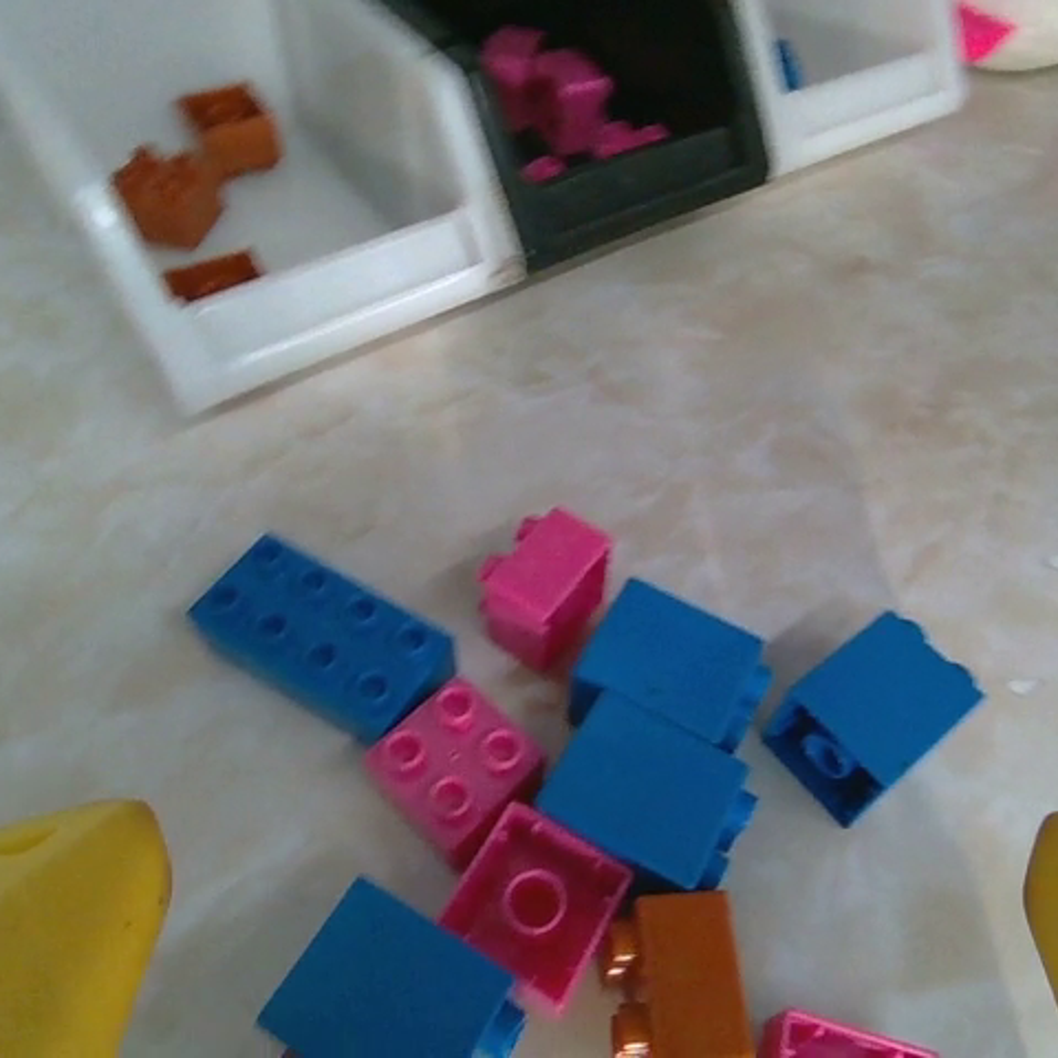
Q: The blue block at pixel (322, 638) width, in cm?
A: approx. 3.3 cm
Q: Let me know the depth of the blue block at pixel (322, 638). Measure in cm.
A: approx. 21.8 cm
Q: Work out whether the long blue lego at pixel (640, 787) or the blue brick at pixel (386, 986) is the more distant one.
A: the long blue lego
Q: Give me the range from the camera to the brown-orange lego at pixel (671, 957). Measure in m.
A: approx. 0.172 m
